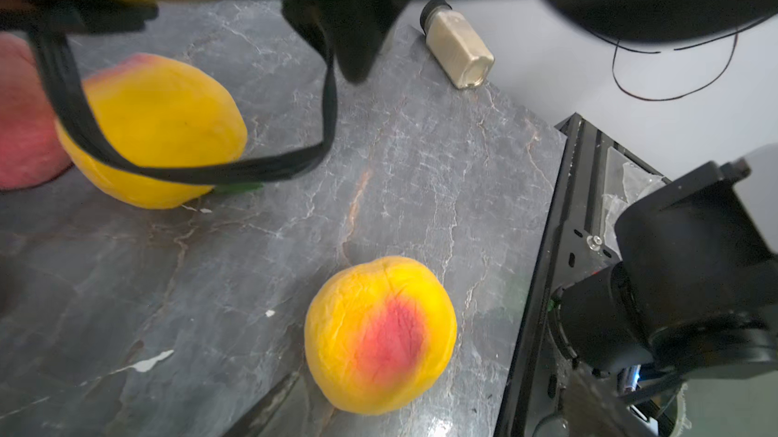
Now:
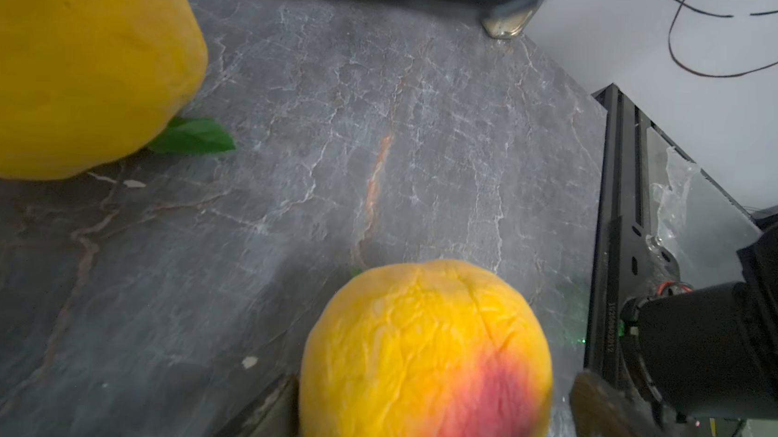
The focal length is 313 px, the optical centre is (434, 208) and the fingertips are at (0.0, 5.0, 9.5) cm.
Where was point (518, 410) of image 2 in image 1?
[412, 324]
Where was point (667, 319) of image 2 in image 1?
[574, 293]
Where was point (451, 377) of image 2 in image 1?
[368, 311]
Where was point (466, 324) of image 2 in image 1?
[378, 285]
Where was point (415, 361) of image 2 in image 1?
[349, 306]
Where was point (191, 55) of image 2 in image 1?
[238, 135]
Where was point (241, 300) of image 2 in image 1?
[265, 277]
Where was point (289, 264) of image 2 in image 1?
[296, 257]
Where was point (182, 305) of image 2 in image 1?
[231, 279]
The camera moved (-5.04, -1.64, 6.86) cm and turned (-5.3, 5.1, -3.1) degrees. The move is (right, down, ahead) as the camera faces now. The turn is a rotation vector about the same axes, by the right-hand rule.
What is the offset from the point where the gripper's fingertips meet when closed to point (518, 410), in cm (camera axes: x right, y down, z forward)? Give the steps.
Same point in image 1: (412, 324)
Lens distortion: small
Without the rotation = (412, 324) rotated by (5.3, -5.1, 3.1) degrees = (379, 291)
Parallax in x = 379 - 518 = -139 px
Pixels from centre = 379 - 434 = -55 px
Depth = (focal length * move right - pixels from centre * move ahead) / parallax = (313 * (-5.04) - (-55) * 6.86) / (-139) = (-1577.52 - (-377.3)) / (-139) = -1200.22 / (-139) = 8.6 cm
Right of the camera ~ 2.3 cm
Down from the camera ~ 5.2 cm
Offset = (right, down, depth) - fingertips = (2.3, 5.2, 8.6) - (0.0, 5.0, 9.5) = (2.3, 0.2, -0.9) cm
Between the fingers? maybe
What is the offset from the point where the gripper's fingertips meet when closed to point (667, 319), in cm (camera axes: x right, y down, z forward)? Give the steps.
Same point in image 1: (574, 293)
Lens distortion: small
Without the rotation = (574, 293) rotated by (5.3, -5.1, 3.1) degrees = (536, 267)
Parallax in x = 536 - 667 = -131 px
Pixels from centre = 536 - 434 = 102 px
Depth = (focal length * move right - pixels from centre * move ahead) / parallax = (313 * (-5.04) - 102 * 6.86) / (-131) = (-1577.52 - 699.72) / (-131) = -2277.24 / (-131) = 17.4 cm
Right of the camera ~ 13.0 cm
Down from the camera ~ 5.8 cm
Offset = (right, down, depth) - fingertips = (13.0, 5.8, 17.4) - (0.0, 5.0, 9.5) = (13.0, 0.8, 7.9) cm
Between the fingers? no
